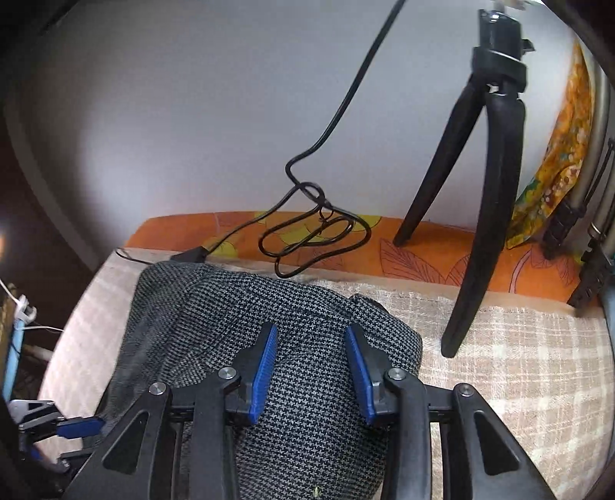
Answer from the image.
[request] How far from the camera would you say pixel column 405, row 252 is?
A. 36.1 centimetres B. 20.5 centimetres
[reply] B
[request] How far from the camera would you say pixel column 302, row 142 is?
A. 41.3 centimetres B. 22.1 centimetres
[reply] B
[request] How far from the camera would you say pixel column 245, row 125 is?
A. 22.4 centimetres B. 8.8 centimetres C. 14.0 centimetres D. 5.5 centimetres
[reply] A
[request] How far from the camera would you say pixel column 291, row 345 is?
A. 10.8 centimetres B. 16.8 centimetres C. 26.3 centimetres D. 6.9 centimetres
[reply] A
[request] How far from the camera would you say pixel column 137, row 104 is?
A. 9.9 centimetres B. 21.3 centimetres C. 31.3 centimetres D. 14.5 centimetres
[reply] B
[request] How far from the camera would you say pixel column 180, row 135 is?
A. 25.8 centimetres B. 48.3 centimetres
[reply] A
